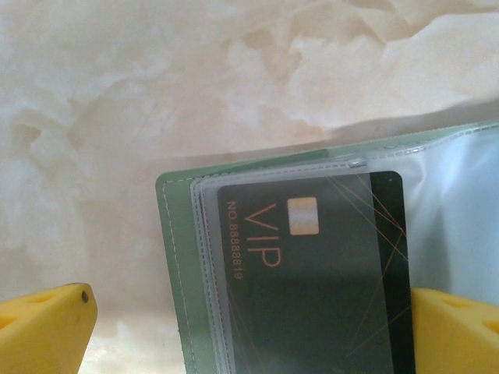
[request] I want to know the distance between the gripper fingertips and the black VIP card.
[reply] 0.024 meters
